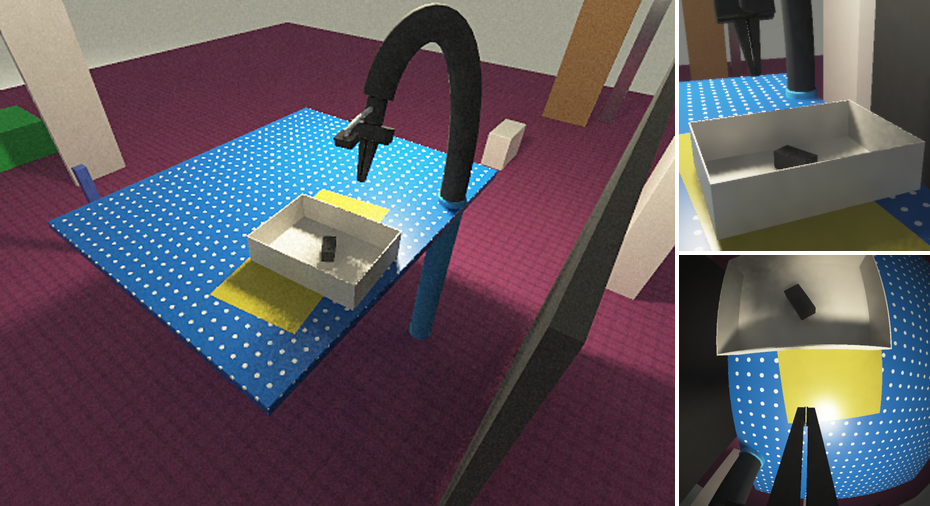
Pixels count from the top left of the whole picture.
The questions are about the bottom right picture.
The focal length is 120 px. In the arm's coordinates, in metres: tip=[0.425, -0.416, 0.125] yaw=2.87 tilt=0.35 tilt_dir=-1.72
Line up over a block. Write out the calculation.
Block: pixel (800, 301)
Where the gripper would land: (809, 385)
Error right in the image ≈ -0.019 m
Error up in the image ≈ 0.172 m
Image right, in the arm's axes = (cos(yaw), sin(yaw)) = (cos(2.87), sin(2.87)) = (-0.963, 0.268)
Image up, in the arm's axes = (-sin(yaw), cos(yaw)) = (-0.268, -0.963)
Move = error right * image right + error up * image up = -0.019 * (-0.963, 0.268) + 0.172 * (-0.268, -0.963) = (-0.028, -0.171) m
Goal = tip + move = (0.425, -0.416) + (-0.028, -0.171) = (0.397, -0.587) m
Length of the move = sqrt((-0.028)^2 + (-0.171)^2) = 0.173 m
Already lined up (within 0.02 m)? 0.173 >= 0.02, so no
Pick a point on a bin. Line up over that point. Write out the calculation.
Bin: pixel (776, 321)
Where the gripper would land: (809, 385)
Error right in the image ≈ -0.075 m
Error up in the image ≈ 0.141 m
Image right, in the arm's axes = (cos(yaw), sin(yaw)) = (cos(2.87), sin(2.87)) = (-0.963, 0.268)
Image up, in the arm's axes = (-sin(yaw), cos(yaw)) = (-0.268, -0.963)
Move = error right * image right + error up * image up = -0.075 * (-0.963, 0.268) + 0.141 * (-0.268, -0.963) = (0.034, -0.156) m
Goal = tip + move = (0.425, -0.416) + (0.034, -0.156) = (0.459, -0.572) m
Length of the move = sqrt(0.034^2 + (-0.156)^2) = 0.160 m
Already lined up (within 0.02 m)? 0.160 >= 0.02, so no
